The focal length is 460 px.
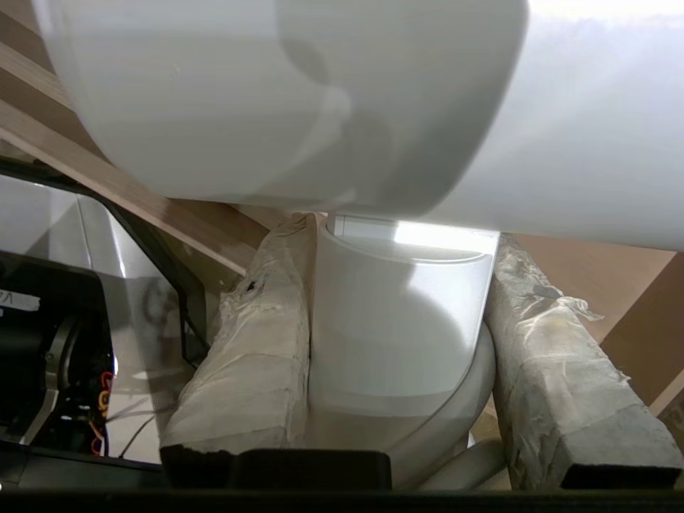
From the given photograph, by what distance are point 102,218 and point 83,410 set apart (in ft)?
1.051

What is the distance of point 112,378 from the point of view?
653 millimetres

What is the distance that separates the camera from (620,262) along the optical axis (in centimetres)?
56.9

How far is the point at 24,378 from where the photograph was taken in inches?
24.82

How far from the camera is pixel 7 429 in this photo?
2.166ft

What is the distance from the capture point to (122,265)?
0.542m

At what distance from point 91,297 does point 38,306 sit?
6.7 centimetres

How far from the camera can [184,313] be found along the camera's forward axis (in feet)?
2.152

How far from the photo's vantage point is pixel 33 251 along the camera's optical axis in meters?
0.535

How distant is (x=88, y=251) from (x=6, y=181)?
11.1 cm

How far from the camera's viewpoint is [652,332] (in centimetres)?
55.3

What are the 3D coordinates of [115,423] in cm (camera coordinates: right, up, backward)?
(-33.3, -24.6, -68.2)

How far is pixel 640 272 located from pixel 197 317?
1.987ft

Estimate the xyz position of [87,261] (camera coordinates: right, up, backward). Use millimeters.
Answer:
(-291, -6, -536)
